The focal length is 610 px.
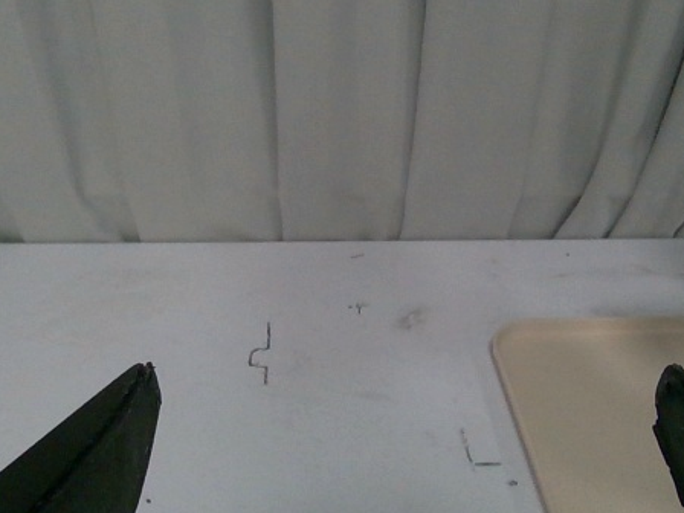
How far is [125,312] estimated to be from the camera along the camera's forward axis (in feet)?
1.714

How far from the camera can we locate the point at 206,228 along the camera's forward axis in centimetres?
59.2

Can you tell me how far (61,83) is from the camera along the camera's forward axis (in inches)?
19.34

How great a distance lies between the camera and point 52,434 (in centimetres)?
8.1

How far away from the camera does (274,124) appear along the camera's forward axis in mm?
520

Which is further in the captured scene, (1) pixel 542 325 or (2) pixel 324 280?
(2) pixel 324 280

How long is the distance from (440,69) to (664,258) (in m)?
0.306

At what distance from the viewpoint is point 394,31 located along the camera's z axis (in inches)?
18.37

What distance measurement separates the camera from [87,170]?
54.6 centimetres

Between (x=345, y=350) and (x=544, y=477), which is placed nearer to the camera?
(x=544, y=477)

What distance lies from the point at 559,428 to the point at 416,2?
0.325 metres

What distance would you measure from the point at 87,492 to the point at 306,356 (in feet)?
1.320

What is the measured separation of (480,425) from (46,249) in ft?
1.469

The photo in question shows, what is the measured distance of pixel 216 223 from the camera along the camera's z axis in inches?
23.19

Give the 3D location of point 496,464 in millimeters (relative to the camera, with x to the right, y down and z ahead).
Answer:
(99, 133, 392)

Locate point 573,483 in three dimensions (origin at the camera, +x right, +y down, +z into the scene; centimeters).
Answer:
(14.2, 13.9, 37.7)

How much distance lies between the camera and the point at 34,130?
509 millimetres

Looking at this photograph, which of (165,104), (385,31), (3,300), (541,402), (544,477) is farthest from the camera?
(3,300)

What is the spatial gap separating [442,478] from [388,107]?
29.2 cm

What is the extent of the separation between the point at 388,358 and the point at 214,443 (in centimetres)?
14.7

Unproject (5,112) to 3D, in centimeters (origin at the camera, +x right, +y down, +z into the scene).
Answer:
(-27.8, -11.9, 49.6)

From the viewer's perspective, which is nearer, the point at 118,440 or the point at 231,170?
the point at 118,440

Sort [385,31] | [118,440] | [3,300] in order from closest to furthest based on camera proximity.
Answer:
[118,440] → [385,31] → [3,300]
